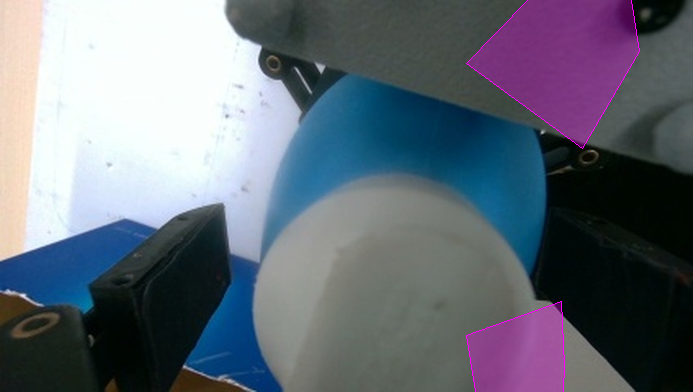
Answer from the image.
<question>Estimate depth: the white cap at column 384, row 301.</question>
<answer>59 millimeters</answer>
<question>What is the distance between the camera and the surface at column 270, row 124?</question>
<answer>355 millimeters</answer>
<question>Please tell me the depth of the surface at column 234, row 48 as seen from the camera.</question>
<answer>342 millimeters</answer>
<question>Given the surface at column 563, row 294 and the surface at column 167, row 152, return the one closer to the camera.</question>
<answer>the surface at column 563, row 294</answer>
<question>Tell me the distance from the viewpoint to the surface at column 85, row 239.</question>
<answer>334 millimeters</answer>
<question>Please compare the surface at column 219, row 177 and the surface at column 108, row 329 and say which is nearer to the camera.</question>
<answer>the surface at column 108, row 329</answer>
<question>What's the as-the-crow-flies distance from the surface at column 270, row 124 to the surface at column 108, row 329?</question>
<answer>307 millimeters</answer>
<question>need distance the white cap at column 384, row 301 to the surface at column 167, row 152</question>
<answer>378 millimeters</answer>
